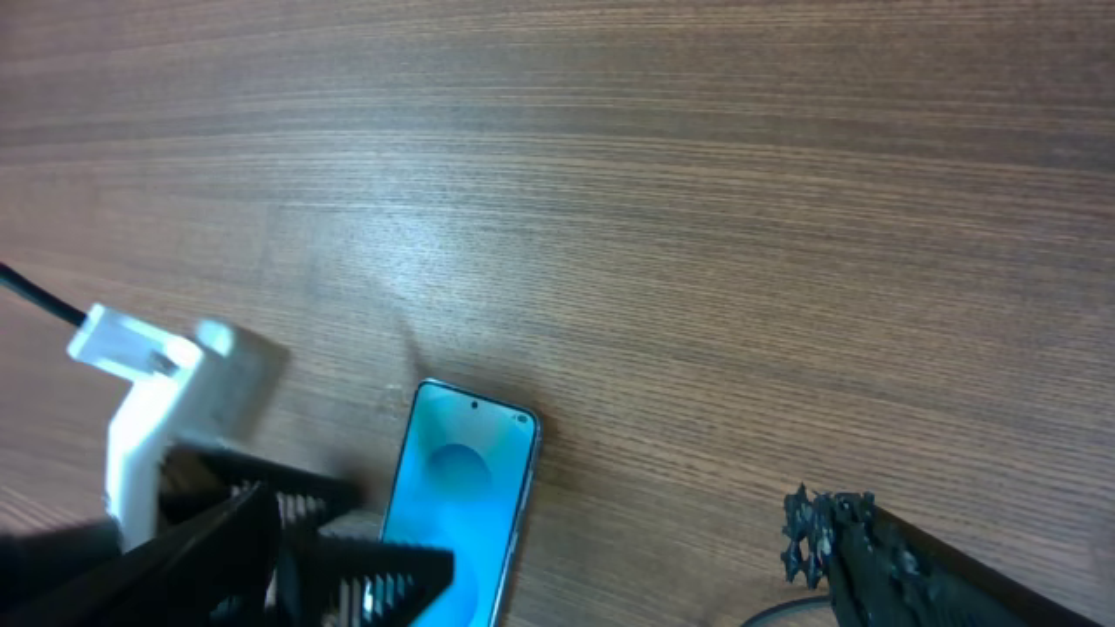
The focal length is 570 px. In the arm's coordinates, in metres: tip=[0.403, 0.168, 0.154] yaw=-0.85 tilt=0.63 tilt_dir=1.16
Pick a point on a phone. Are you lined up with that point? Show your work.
Phone: pixel (474, 436)
Where the gripper would land if lowered straight down: (663, 437)
Gap right in the image ≈ -0.092 m
Gap up in the image ≈ -0.002 m
Image right, in the arm's axes = (cos(yaw), sin(yaw)) = (cos(-0.85), sin(-0.85)) = (0.660, -0.751)
Image up, in the arm's axes = (-sin(yaw), cos(yaw)) = (0.751, 0.660)
Move = gap right * image right + gap up * image up = -0.092 * (0.660, -0.751) + (-0.002) * (0.751, 0.660) = (-0.062, 0.068) m
New position = tip + move = (0.403, 0.168) + (-0.062, 0.068) = (0.341, 0.236) m
Length of the move = sqrt((-0.062)^2 + 0.068^2) = 0.092 m
Lined up (within 0.02 m)? 0.092 >= 0.02, so no
